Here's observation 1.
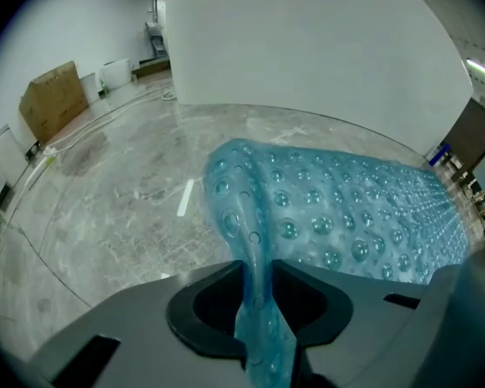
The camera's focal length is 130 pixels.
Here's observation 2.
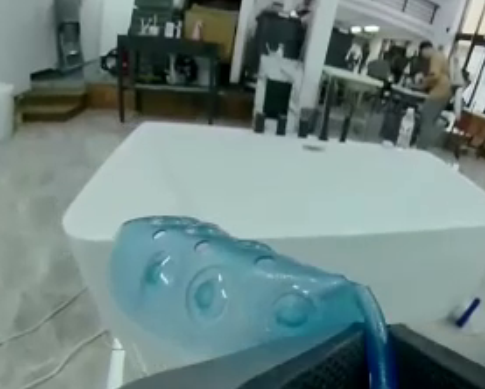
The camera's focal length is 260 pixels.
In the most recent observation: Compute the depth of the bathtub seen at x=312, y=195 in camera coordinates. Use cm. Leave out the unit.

76.9

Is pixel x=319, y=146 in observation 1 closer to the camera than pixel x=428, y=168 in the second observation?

Yes

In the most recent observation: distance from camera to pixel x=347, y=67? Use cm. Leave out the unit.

304.8

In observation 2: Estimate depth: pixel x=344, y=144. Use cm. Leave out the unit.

120.2

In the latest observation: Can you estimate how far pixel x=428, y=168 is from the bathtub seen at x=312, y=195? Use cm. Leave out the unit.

71.2

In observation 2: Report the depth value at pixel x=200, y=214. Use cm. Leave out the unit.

67.3

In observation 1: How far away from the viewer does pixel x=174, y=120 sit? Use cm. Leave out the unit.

29.8

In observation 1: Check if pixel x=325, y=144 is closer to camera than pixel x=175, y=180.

No

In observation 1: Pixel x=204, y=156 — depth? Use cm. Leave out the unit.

21.2

